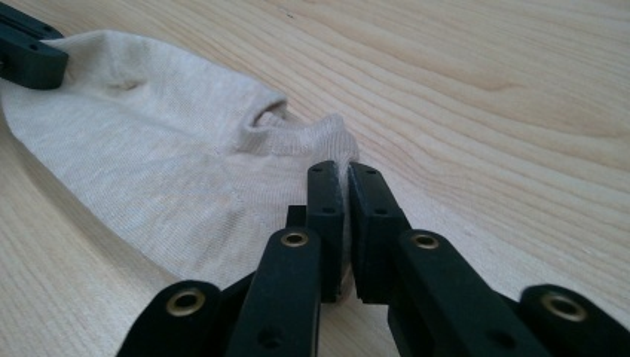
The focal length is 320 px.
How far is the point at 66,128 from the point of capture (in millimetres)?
138

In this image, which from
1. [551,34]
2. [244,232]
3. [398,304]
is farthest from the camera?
[551,34]

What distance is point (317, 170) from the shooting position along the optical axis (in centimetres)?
9.9

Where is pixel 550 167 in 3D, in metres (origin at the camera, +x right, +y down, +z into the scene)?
(0.100, -0.005, 0.135)

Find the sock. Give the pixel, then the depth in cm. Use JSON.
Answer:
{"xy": [149, 162], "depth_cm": 12.6}

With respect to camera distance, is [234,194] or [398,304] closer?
[398,304]

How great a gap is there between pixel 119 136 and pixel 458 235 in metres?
0.145

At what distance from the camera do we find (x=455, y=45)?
0.181 meters

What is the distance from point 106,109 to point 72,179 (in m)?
0.044

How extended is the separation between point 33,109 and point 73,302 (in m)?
0.087

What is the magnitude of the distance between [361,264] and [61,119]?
145 millimetres

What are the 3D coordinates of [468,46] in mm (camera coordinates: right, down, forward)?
(86, -73, 180)

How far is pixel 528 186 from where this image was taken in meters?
0.131

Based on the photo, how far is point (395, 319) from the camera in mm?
73

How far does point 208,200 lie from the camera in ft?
0.368

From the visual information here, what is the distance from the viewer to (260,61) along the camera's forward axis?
183 mm

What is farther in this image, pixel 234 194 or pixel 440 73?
pixel 440 73

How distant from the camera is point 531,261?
115mm
